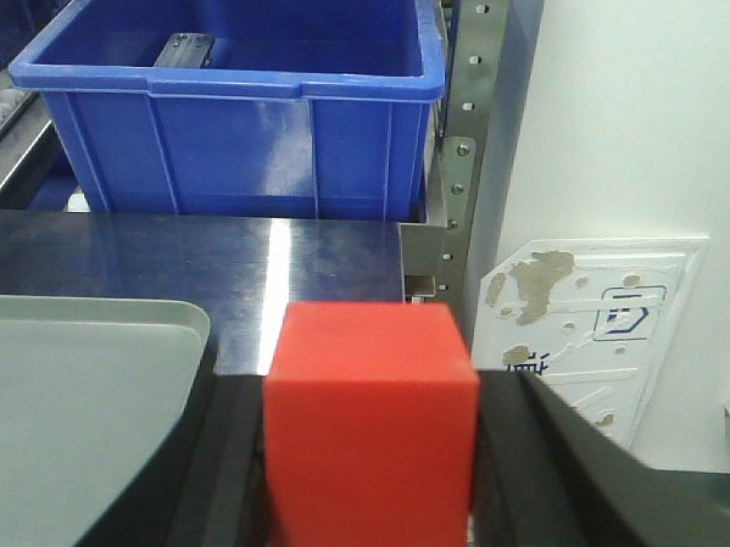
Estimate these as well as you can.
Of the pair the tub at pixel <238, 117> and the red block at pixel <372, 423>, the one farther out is the tub.
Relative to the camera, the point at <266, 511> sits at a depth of 9.1 cm.
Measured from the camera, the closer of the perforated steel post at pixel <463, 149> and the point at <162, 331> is the point at <162, 331>.
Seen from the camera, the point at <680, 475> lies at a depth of 115.2 cm.
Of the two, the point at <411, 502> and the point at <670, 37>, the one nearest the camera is the point at <411, 502>.
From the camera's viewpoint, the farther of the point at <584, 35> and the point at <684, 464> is the point at <684, 464>.
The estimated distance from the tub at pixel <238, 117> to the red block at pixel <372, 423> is 45.2 cm.
